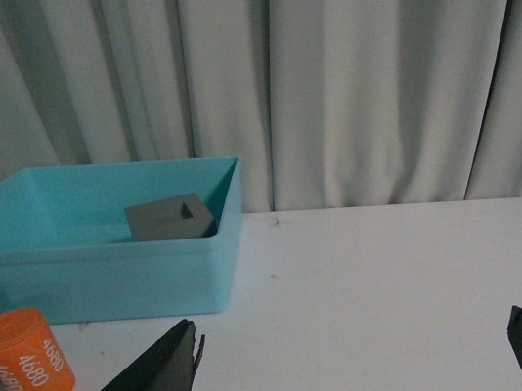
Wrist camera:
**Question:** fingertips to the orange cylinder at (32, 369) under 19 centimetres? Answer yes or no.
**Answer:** no

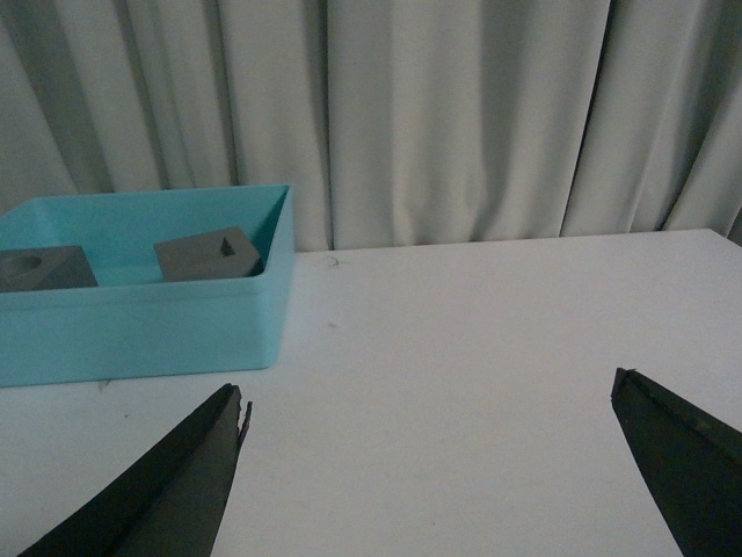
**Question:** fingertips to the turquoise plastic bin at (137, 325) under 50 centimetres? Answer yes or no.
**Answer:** yes

